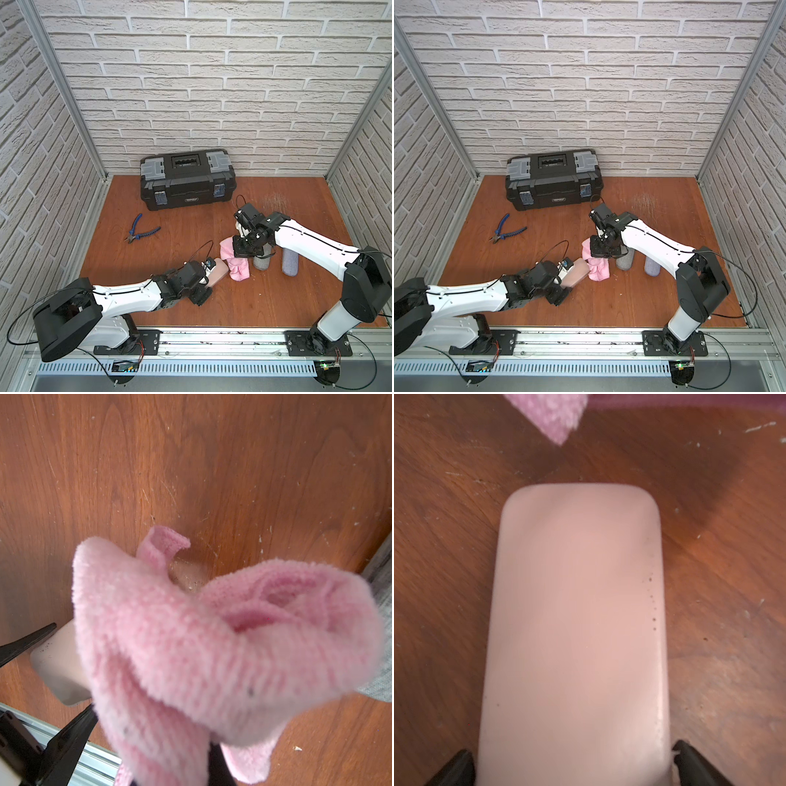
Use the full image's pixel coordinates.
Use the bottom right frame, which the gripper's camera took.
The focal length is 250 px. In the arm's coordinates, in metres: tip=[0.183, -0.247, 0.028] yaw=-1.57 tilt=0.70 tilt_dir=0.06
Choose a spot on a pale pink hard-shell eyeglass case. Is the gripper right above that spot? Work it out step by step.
Pale pink hard-shell eyeglass case: pixel (574, 637)
Going straight down, the gripper lands at: (580, 750)
Offset right in the picture ~ -0.001 m
Offset up in the picture ~ 0.039 m
Picture right, in the arm's axes = (cos(yaw), sin(yaw)) = (cos(-1.57), sin(-1.57)) = (0.001, -1.000)
Picture up, in the arm's axes = (-sin(yaw), cos(yaw)) = (1.000, 0.001)
Move = offset right * picture right + offset up * picture up = -0.001 * (0.001, -1.000) + 0.039 * (1.000, 0.001) = (0.039, 0.001) m
New position = tip + move = (0.183, -0.247) + (0.039, 0.001) = (0.222, -0.246) m
Distance to move = sqrt(0.039**2 + 0.001**2) = 0.039 m
Lined up (within 0.02 m)? 0.039 >= 0.02, so no
